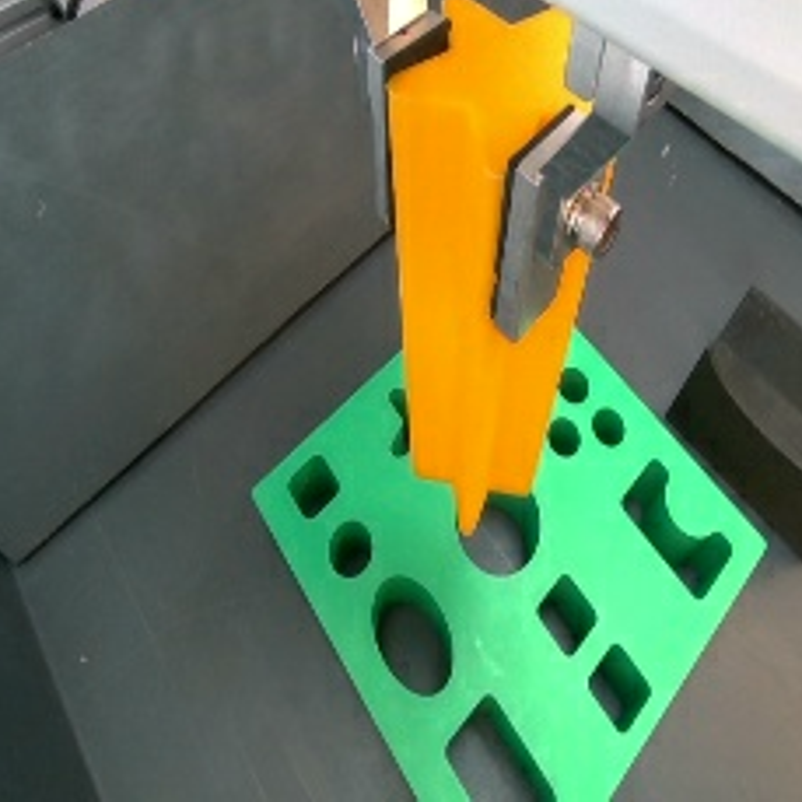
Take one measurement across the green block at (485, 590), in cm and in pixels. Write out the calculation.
True size ≈ 22.6 cm
Edges: (366, 695), (667, 432)
Size in pixels = √((667 − 366)² + (695 − 432)²) = 400 px
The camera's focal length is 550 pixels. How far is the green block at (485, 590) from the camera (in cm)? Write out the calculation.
Depth = focal length × true size ÷ size in pixels = 550 × 22.6 ÷ 400 = 31.1 cm
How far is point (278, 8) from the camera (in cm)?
41.4
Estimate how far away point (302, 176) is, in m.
0.44
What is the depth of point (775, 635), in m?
0.36
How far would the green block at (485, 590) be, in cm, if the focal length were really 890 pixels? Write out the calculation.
Depth = focal length × true size ÷ size in pixels = 890 × 22.6 ÷ 400 = 50.3 cm
